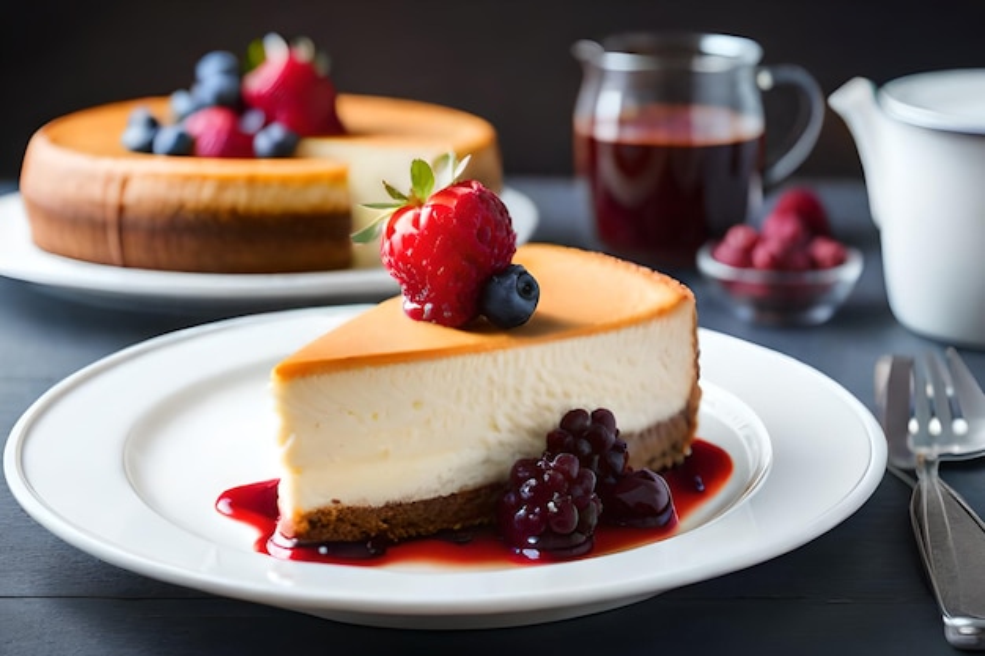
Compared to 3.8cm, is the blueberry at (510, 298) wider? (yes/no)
No.
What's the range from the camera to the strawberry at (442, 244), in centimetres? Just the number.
58.5
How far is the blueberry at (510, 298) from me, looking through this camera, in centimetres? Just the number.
58.6
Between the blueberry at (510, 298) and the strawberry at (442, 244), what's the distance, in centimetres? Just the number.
2.3
